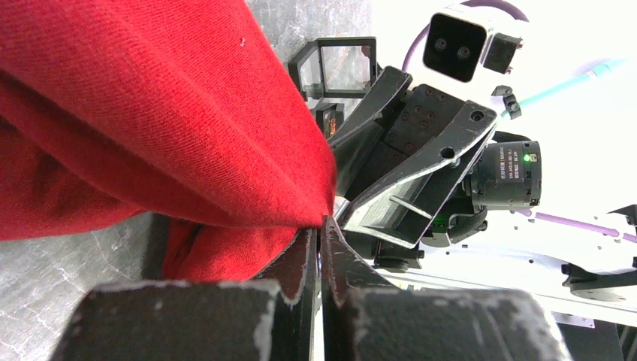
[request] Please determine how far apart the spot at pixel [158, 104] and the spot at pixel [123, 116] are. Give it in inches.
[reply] Looks like 0.3 in.
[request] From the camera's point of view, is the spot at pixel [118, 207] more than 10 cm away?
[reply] yes
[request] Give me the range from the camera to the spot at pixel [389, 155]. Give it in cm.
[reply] Approximately 21.5 cm.
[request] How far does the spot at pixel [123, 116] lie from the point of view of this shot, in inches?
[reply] Looks like 2.8 in.
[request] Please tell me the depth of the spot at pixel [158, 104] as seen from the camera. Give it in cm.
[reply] Estimated at 7.3 cm.
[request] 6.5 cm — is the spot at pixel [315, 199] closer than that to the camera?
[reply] no
